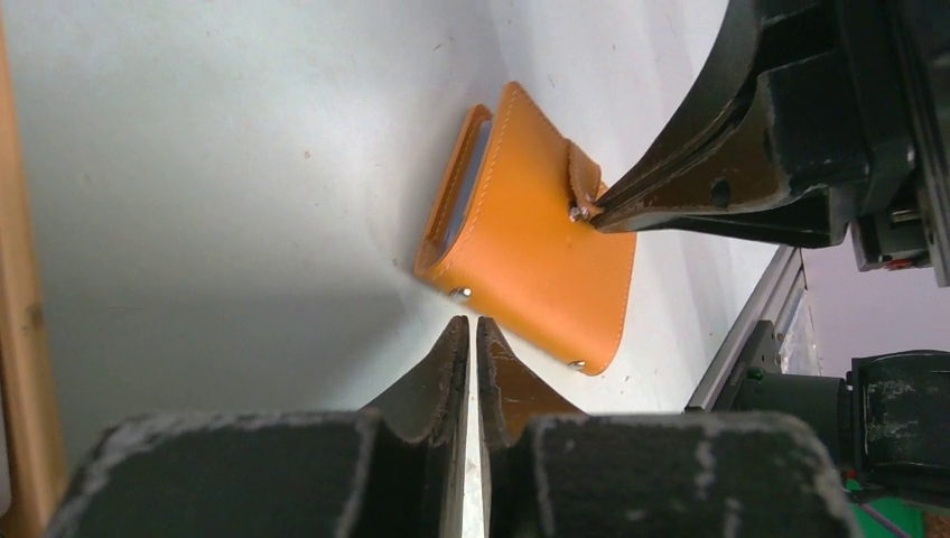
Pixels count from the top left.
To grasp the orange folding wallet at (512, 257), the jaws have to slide right.
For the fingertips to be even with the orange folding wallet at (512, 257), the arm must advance 2.4 cm.
